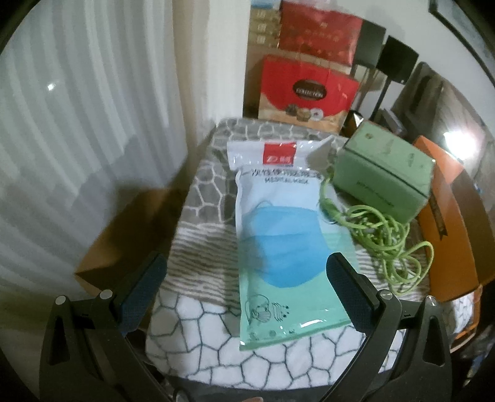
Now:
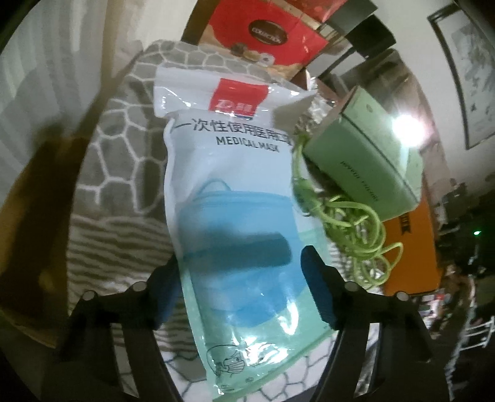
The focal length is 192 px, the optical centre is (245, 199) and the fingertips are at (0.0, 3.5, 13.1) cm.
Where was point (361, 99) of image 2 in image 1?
[361, 131]
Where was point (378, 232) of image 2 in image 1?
[398, 232]
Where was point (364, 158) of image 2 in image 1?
[370, 175]
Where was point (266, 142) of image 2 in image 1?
[299, 178]
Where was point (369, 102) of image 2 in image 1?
[370, 131]
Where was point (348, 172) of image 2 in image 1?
[364, 189]
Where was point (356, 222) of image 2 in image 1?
[374, 225]
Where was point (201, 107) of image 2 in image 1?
[257, 162]
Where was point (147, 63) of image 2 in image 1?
[221, 137]
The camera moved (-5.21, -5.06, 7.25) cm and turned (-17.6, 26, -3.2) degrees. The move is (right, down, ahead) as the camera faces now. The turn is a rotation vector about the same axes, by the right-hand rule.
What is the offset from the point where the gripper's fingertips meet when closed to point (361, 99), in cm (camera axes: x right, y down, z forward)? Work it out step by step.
Same point in image 1: (361, 131)
Lens distortion: noticeable, but triangulation still works here
Corrected for the turn = (361, 131) rotated by (17.6, -26, 3.2) degrees = (276, 77)
Parallax in x = 276 - 361 = -85 px
Pixels from centre = 276 - 245 = 31 px
Depth = (focal length × move right - pixels from centre × move ahead) / parallax = (192 × (-5.21) - 31 × 7.25) / (-85) = (-1000.32 - 224.75) / (-85) = -1225.07 / (-85) = 14.4 cm
Right of the camera ≈ 11.4 cm
Down from the camera ≈ -9.8 cm
From the fingertips = (right, down, depth) - fingertips = (11.4, -9.8, 14.4) - (0.0, 3.5, 13.1) = (11.4, -13.3, 1.3) cm
Is that point where the fingertips would close? no
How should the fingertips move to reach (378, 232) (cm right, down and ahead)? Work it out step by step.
Same point in image 1: (398, 232)
Lens distortion: too large to triangulate
Depth by eye ≈ 16.1 cm
Right of the camera ≈ 13.8 cm
Down from the camera ≈ 3.4 cm
From the fingertips = (right, down, depth) - fingertips = (13.8, 3.4, 16.1) - (0.0, 3.5, 13.1) = (13.8, -0.1, 3.0) cm
Is that point where the fingertips would close? no
